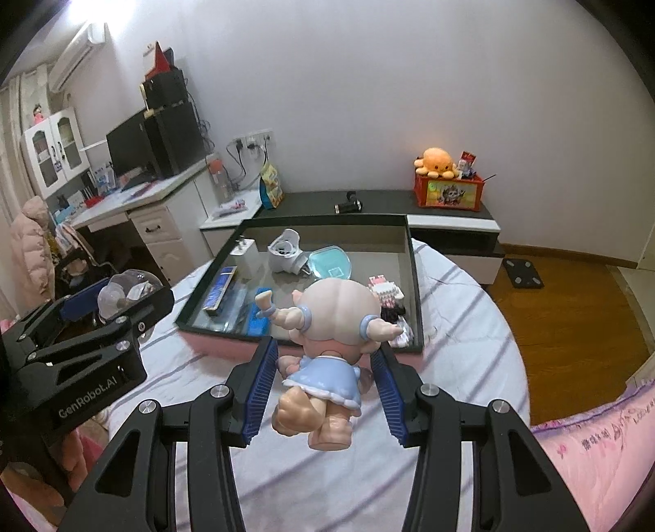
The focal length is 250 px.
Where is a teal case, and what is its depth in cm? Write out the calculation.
Position in the image: (329, 264)
Opposite edges: (305, 264), (350, 261)
Apparent size = sqrt((350 - 305)^2 + (264 - 261)^2) = 45 px
Physical size ≈ 5.9 cm
Depth = focal length * physical size / apparent size = 250 * 5.9 / 45 = 32.8 cm
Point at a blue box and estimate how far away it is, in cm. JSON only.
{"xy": [220, 293], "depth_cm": 30.2}
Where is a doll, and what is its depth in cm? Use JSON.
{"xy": [335, 311], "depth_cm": 10.4}
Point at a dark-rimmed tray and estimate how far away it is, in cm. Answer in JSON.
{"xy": [327, 221], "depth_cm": 40.2}
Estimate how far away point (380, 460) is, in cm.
18.2
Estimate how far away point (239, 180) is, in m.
1.377
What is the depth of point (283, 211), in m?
1.231
